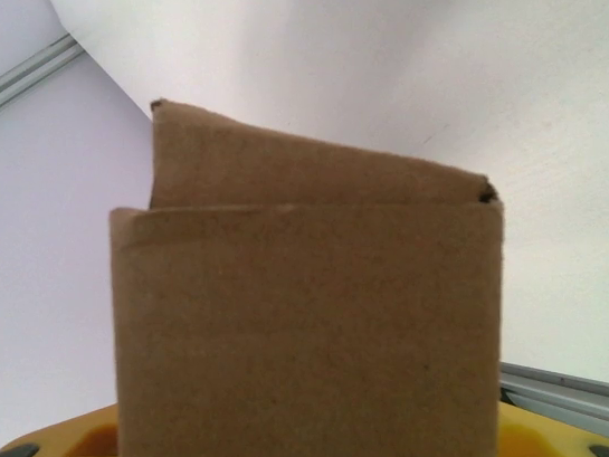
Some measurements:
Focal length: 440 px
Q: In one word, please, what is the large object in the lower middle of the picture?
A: Box
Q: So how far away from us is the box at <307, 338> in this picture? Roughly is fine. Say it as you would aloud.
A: Two inches
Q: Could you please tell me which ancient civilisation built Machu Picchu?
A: The Inca
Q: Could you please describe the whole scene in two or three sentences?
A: A plain brown cardboard box fills the lower middle of the view, with a flap at its top sitting slightly askew. Behind it are pale, whitish surfaces, with grey metallic-looking strips at the upper left and lower right. Yellow-orange parts, probably belonging to the gripper, show at the bottom on both sides.
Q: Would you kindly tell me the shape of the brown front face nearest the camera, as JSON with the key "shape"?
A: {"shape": "rectangular"}
